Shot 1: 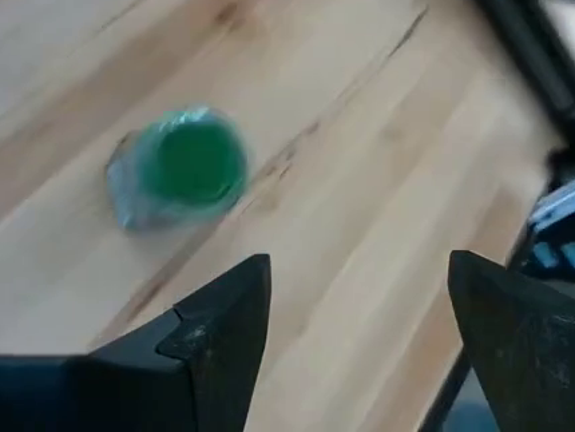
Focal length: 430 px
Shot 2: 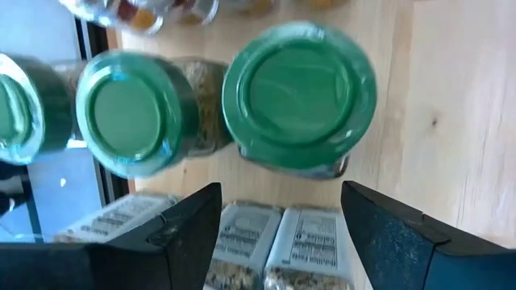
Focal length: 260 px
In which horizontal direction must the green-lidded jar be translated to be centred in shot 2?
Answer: right
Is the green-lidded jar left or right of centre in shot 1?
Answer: left
